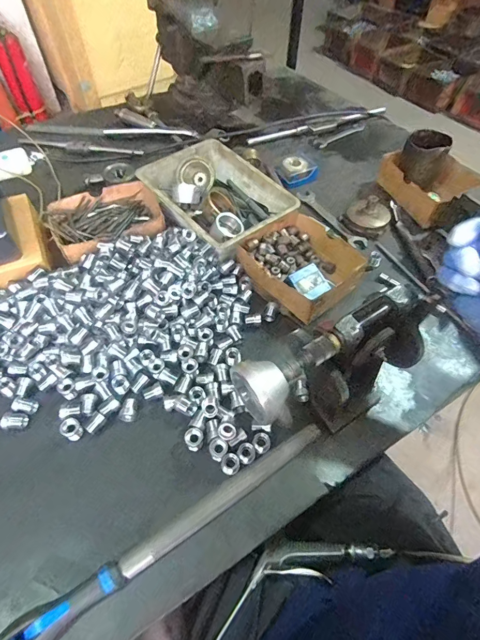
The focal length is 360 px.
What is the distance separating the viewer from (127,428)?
438 millimetres

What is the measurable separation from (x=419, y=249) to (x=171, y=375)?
47.5 cm

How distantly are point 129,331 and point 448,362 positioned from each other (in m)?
0.444

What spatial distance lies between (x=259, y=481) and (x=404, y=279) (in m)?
0.389

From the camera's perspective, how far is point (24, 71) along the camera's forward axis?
5.976ft

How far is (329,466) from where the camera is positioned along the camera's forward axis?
412 millimetres

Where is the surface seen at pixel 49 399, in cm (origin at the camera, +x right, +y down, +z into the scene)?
(-23.6, 9.9, 45.1)

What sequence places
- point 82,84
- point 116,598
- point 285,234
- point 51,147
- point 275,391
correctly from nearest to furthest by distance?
point 275,391
point 116,598
point 285,234
point 51,147
point 82,84

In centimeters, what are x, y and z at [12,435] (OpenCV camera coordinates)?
(-27.1, 13.7, 43.1)

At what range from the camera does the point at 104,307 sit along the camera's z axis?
1.589ft

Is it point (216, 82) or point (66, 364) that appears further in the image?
point (216, 82)

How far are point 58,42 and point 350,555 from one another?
7.601ft

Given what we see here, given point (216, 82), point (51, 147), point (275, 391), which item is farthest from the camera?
point (216, 82)

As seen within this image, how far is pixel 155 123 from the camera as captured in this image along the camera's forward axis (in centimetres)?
82.7

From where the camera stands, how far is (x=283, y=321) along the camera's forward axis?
0.529 metres

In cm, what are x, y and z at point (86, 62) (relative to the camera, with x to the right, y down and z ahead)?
(-72.4, -121.3, 170.8)

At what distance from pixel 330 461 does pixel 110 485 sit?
9.85 inches

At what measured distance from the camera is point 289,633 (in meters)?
0.407

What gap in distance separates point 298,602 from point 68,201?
669 millimetres

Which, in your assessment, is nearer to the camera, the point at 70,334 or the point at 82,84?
the point at 70,334

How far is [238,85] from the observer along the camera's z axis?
81.8 cm

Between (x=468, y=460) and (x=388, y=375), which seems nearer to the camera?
(x=388, y=375)

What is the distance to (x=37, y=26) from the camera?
1756 mm
